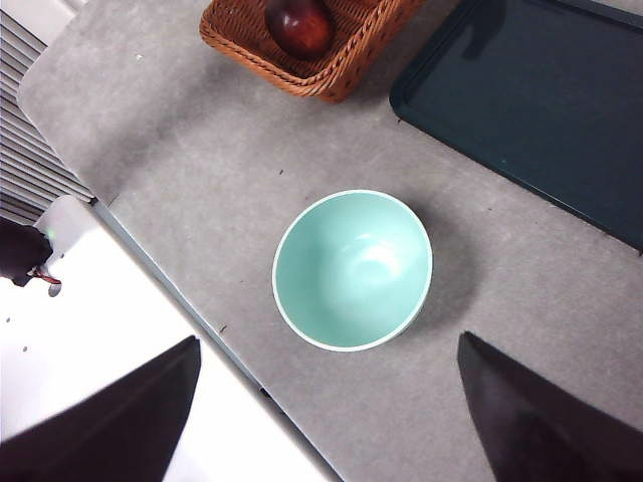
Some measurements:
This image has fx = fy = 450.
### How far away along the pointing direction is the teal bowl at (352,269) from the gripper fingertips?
Roughly 0.236 meters

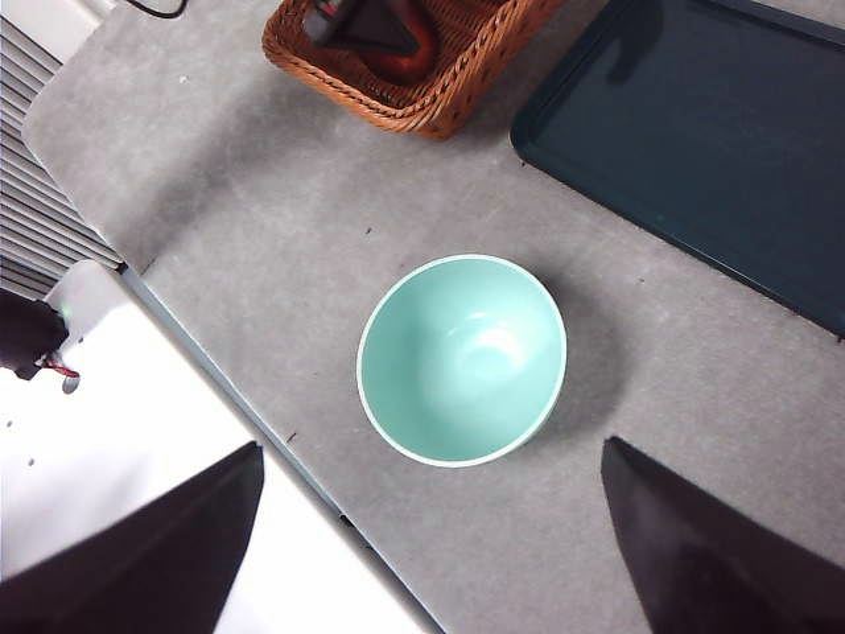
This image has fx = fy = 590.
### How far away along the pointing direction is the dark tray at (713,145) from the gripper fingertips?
Roughly 0.269 meters

